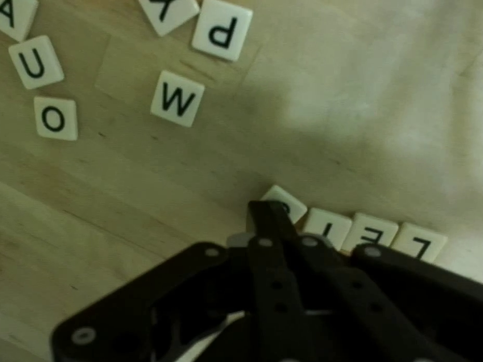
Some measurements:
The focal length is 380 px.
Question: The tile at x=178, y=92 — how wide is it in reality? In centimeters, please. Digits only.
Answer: 1.9

